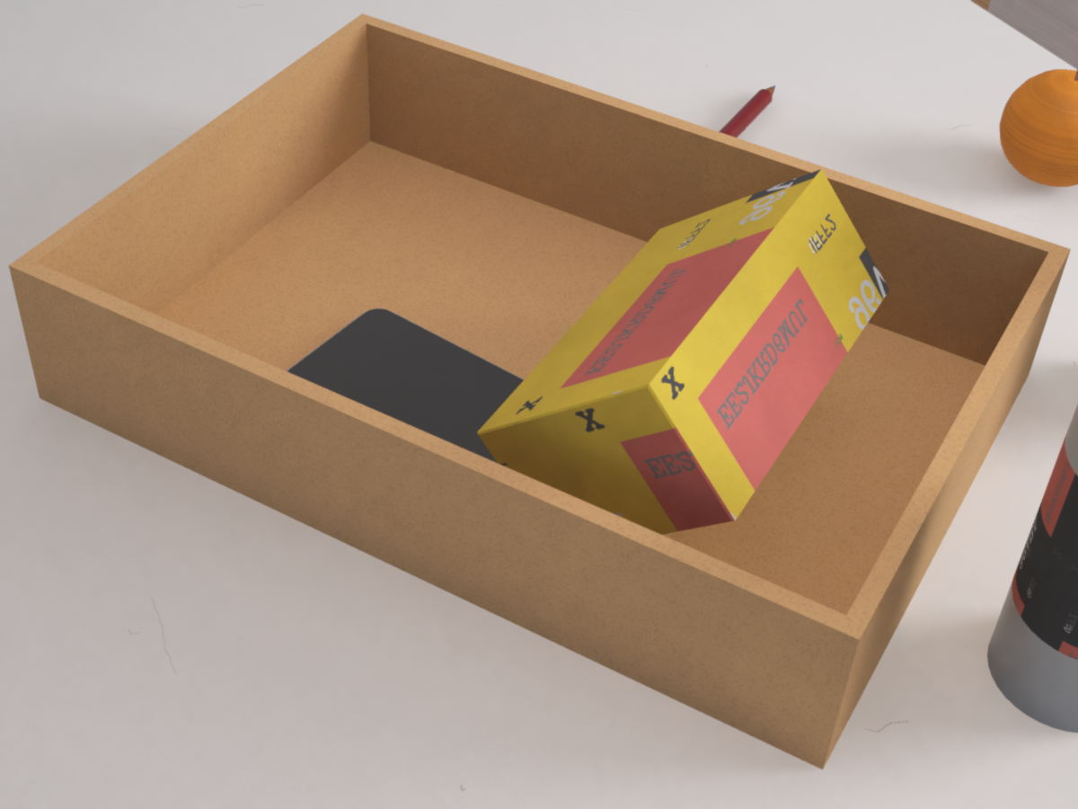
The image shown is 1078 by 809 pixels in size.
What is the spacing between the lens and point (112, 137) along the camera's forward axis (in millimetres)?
865

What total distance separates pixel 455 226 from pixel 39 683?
329mm

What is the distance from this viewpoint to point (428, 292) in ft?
2.526

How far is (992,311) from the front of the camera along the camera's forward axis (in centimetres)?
72.7

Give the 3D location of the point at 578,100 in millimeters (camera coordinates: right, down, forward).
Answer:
(19, -151, 778)

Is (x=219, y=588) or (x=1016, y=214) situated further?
(x=1016, y=214)

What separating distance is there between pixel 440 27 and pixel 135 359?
0.401 m

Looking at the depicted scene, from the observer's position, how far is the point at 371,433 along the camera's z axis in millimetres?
596

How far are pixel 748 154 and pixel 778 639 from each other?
0.927 ft

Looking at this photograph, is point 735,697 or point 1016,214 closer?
point 735,697

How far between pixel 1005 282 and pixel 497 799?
1.108 feet

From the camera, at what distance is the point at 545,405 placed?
0.604m

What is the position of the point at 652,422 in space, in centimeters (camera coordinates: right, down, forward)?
(4.1, 0.7, 56.9)

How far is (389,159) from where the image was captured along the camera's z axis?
0.854m

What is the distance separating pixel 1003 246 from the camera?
2.309ft

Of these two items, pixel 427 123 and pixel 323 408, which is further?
pixel 427 123

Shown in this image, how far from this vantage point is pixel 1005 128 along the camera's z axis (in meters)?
0.851

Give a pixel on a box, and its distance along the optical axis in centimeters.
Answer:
(696, 360), 58.1 centimeters
